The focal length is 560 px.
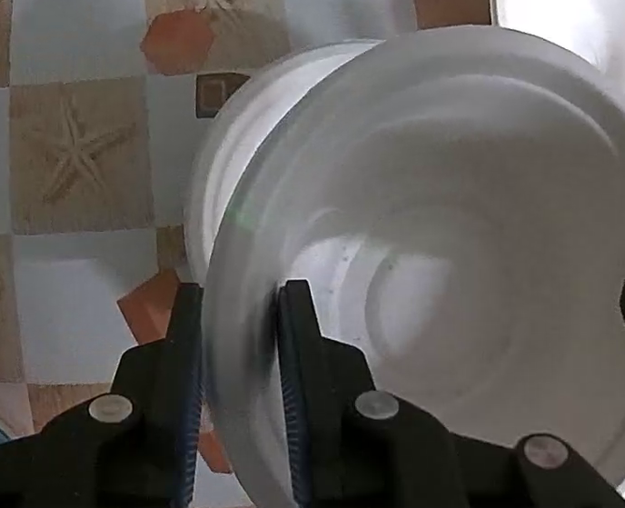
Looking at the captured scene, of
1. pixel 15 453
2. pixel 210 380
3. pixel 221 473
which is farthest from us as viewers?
pixel 221 473

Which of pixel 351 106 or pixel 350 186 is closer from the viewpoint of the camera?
pixel 351 106

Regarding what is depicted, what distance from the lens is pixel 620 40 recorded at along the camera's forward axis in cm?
25.7

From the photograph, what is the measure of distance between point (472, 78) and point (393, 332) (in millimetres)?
73

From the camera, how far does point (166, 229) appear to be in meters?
0.226

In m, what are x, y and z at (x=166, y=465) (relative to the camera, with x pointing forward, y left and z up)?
(0.076, 0.020, -0.032)

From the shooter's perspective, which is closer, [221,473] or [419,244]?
[419,244]

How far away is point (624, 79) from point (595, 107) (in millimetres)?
174

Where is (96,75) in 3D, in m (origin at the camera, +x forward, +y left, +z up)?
(0.216, 0.092, 0.075)

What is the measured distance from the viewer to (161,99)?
22.2 cm

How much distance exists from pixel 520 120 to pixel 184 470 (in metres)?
0.113

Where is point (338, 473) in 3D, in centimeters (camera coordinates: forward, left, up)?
(7.7, -0.4, -3.2)

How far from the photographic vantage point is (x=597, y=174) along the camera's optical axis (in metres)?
0.138

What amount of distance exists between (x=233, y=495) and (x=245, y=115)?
16.7 centimetres

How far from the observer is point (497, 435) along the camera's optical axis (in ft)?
0.509

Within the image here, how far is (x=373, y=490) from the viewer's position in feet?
0.248

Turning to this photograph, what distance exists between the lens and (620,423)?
13.9 cm

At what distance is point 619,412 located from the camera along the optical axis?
141mm

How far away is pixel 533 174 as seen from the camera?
0.145 meters

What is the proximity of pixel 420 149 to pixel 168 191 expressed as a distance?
0.122 m

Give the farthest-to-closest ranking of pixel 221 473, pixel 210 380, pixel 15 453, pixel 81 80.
1. pixel 221 473
2. pixel 81 80
3. pixel 210 380
4. pixel 15 453

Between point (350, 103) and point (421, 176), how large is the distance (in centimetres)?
3.8

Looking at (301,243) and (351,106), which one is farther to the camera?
(301,243)
